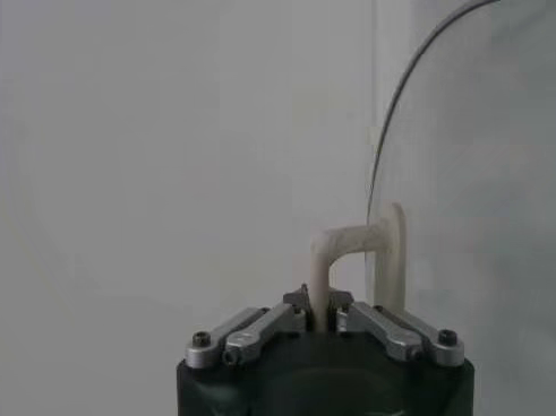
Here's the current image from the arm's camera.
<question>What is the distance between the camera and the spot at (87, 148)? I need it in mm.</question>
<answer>Roughly 528mm from the viewpoint.</answer>
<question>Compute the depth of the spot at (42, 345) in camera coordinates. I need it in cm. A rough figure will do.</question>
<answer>53cm or so.</answer>
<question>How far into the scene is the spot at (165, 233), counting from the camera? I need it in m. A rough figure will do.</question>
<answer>Approximately 0.53m.</answer>
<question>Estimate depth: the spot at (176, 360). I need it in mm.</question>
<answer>That's 539mm.</answer>
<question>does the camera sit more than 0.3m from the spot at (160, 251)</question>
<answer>Yep</answer>
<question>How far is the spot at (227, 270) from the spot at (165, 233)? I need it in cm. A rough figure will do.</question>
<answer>Around 10cm.</answer>
